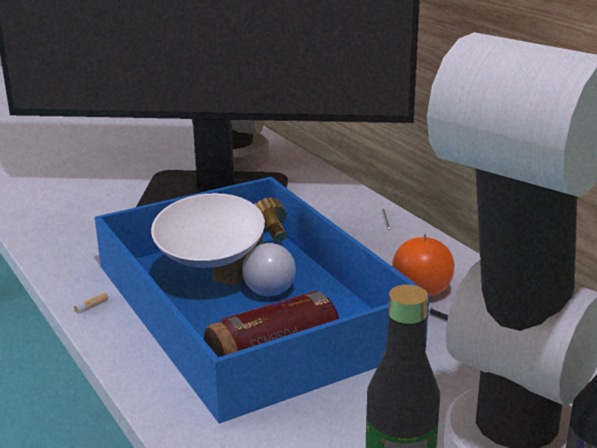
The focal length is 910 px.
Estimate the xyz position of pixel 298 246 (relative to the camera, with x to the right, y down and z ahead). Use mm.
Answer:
(-1, 31, 1261)

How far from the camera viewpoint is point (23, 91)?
1.361 m

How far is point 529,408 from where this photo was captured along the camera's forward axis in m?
0.810

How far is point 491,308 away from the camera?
30.68 inches

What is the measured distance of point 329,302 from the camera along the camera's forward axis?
0.999m

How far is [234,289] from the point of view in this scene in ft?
3.807

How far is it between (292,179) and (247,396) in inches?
23.90

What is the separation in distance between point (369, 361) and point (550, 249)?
334 millimetres

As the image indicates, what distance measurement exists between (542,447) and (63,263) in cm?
69.2

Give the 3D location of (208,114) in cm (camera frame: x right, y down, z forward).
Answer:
(-13.4, -16.4, 135.5)

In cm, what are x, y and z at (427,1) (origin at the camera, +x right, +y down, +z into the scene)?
(22.3, -38.4, 156.1)

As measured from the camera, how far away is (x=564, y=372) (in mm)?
756

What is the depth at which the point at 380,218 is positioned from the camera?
1348 mm

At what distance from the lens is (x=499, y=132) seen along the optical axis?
646 millimetres

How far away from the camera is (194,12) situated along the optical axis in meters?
1.288

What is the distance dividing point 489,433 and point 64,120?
1.165 metres

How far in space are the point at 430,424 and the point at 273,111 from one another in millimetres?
712
